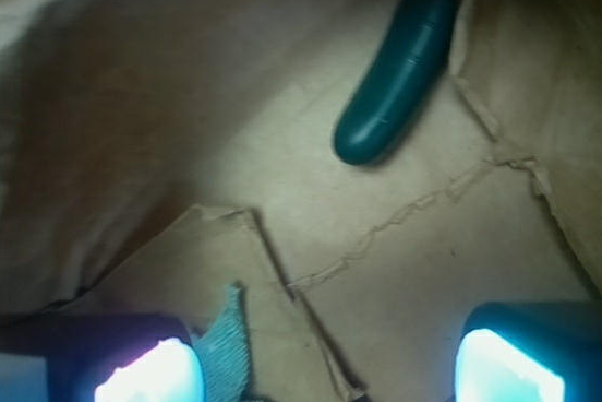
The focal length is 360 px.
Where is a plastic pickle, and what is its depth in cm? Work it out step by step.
Location: (398, 71)
Edge pixels: (374, 59), (430, 89)
Size in pixels = sqrt((430 - 374)**2 + (89 - 59)**2) = 64 px
Physical size ~ 2.3 cm
Depth = focal length * physical size / size in pixels = 360 * 2.3 / 64 = 12.9 cm
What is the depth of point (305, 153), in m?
0.151
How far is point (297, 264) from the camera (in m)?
0.154
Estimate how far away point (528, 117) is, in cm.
13.1
